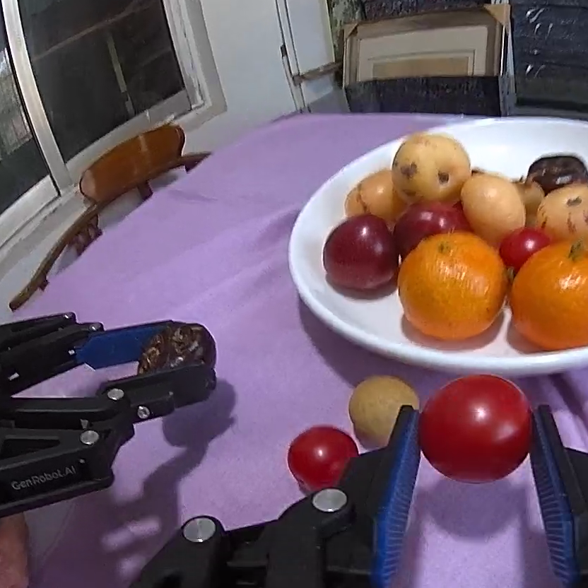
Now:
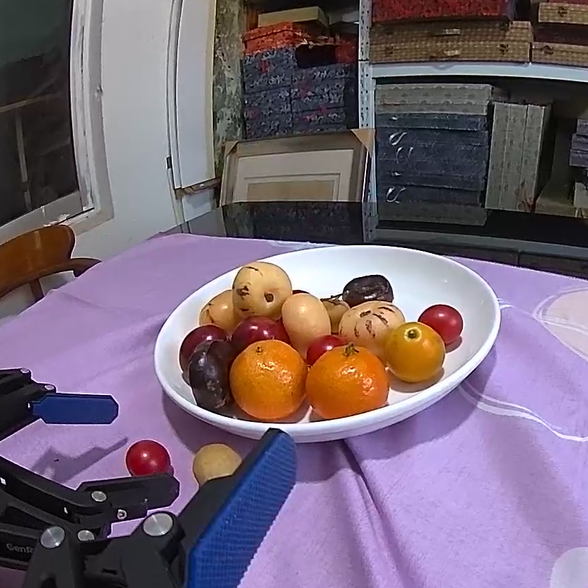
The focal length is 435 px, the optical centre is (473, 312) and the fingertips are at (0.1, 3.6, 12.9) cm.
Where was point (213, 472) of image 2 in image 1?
[381, 416]
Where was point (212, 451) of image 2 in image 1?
[378, 388]
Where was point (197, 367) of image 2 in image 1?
[349, 270]
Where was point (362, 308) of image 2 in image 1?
[564, 195]
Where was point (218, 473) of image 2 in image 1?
[388, 419]
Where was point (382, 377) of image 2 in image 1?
out of view
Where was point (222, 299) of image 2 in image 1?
[377, 181]
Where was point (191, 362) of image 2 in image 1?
[340, 263]
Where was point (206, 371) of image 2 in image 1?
[362, 275]
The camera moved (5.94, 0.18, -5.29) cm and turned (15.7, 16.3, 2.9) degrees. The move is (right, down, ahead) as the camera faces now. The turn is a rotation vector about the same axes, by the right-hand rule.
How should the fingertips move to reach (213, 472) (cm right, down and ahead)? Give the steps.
Same point in image 1: (381, 416)
Lens distortion: too large to triangulate
Depth ≈ 18.0 cm
Right of the camera ≈ -13.1 cm
Down from the camera ≈ 8.0 cm
Offset = (right, down, depth) - fingertips = (-13.1, 8.0, 18.0) - (0.1, 3.6, 12.9) = (-13.2, 4.4, 5.1) cm
Between the fingers? no
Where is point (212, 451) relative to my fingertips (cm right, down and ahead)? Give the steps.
Same point in image 1: (378, 388)
Lens distortion: too large to triangulate
Depth ≈ 18.9 cm
Right of the camera ≈ -13.6 cm
Down from the camera ≈ 7.3 cm
Offset = (right, down, depth) - fingertips = (-13.6, 7.3, 18.9) - (0.1, 3.6, 12.9) = (-13.7, 3.7, 6.0) cm
Between the fingers? no
